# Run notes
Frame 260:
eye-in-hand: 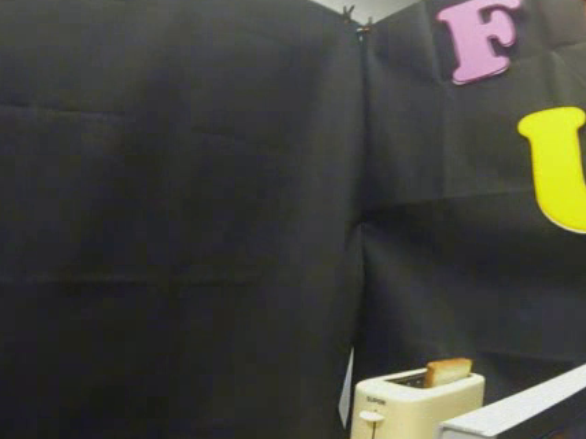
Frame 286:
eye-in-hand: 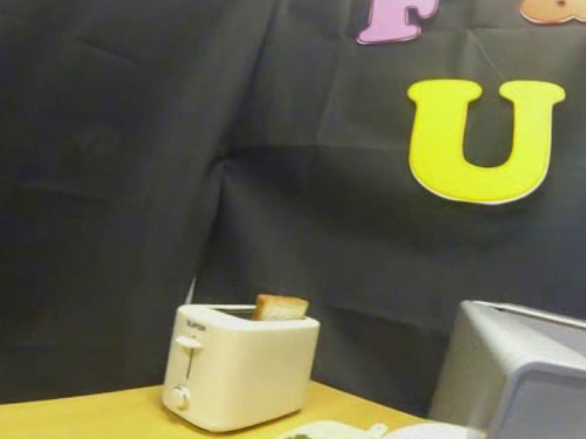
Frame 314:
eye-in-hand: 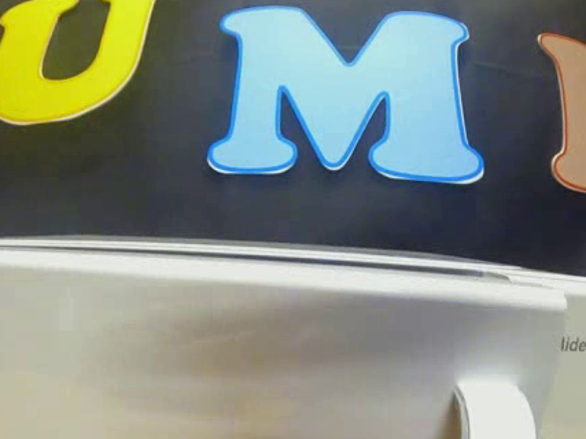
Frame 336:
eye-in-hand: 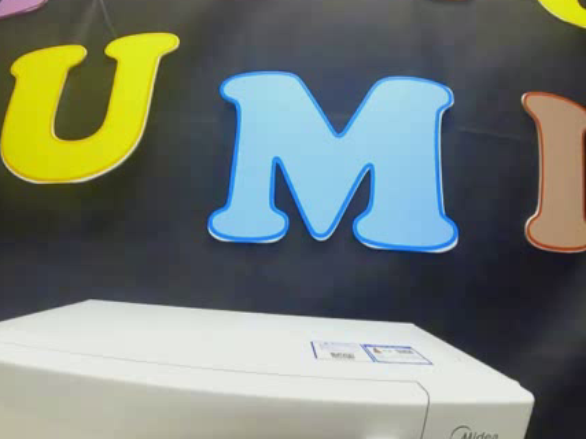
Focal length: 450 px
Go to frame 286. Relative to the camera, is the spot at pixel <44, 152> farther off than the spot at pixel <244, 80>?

no

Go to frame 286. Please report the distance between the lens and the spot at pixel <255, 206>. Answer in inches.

41.6 inches

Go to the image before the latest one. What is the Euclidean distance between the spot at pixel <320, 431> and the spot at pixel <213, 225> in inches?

17.0 inches

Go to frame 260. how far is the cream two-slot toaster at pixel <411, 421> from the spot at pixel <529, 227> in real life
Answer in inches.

21.4 inches

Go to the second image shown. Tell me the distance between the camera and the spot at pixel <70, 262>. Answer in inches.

31.8 inches

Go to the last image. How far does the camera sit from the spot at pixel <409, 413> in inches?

8.8 inches

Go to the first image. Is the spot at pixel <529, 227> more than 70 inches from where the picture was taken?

no

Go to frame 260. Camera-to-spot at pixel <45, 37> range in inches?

30.8 inches

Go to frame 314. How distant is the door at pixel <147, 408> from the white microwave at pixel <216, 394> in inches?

1.1 inches

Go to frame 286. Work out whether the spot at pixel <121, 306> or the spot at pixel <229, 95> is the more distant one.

the spot at pixel <229, 95>

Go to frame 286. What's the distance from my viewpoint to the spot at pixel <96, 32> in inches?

32.2 inches

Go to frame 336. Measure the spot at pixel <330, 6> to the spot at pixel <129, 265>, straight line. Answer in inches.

23.2 inches

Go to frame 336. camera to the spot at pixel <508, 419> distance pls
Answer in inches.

8.6 inches

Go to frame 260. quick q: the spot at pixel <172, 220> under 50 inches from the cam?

yes

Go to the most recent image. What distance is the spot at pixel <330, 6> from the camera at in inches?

27.5 inches

